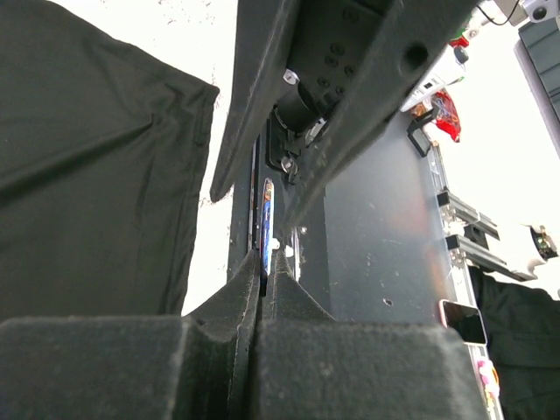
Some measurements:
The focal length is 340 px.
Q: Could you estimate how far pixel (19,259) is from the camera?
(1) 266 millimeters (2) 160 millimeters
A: (1) 266 millimeters
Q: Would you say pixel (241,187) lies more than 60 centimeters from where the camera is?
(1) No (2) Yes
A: (1) No
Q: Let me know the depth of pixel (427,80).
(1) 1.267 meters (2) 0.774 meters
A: (2) 0.774 meters
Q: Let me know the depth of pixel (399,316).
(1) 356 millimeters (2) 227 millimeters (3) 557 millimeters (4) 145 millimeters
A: (3) 557 millimeters
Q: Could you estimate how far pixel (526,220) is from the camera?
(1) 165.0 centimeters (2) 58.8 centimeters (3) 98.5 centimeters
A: (3) 98.5 centimeters
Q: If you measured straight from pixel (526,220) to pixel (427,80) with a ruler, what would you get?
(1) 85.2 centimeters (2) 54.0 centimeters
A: (2) 54.0 centimeters
